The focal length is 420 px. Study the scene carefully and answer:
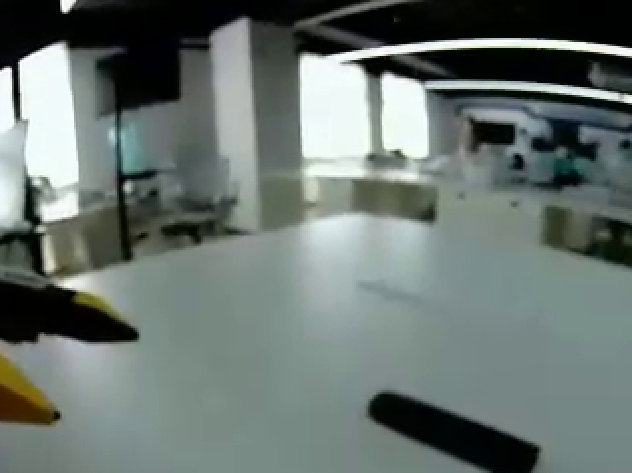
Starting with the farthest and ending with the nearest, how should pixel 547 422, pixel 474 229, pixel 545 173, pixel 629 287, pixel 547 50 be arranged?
pixel 547 50 > pixel 545 173 > pixel 474 229 > pixel 629 287 > pixel 547 422

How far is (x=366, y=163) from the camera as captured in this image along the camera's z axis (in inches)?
174.08

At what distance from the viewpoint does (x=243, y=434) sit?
30.4 centimetres

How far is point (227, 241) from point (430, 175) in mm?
2893

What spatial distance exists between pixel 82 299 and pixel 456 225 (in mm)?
2989

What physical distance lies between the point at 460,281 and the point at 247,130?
11.471 feet

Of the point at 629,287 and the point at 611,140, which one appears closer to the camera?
the point at 629,287

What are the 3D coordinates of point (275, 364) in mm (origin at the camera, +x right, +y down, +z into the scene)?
(-42, 134, 422)

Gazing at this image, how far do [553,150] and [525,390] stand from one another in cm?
424.0

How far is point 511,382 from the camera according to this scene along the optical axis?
1.253ft

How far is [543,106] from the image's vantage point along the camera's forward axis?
3893mm

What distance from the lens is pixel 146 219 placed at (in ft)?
6.974

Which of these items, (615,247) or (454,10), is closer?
(615,247)

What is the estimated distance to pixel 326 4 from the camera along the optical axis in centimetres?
371.8

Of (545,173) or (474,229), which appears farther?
(545,173)

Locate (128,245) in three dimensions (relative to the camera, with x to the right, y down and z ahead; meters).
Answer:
(-0.936, 0.021, 1.965)

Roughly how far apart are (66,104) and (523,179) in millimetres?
4110

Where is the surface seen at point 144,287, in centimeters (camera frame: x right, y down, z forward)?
(-29.9, 8.2, 68.6)

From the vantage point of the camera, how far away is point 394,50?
15.069ft

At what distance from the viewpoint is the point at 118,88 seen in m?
1.792

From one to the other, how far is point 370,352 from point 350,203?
3.309 m

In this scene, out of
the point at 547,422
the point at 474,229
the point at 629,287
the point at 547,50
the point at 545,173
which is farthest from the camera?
the point at 547,50

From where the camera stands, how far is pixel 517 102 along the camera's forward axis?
166.19 inches
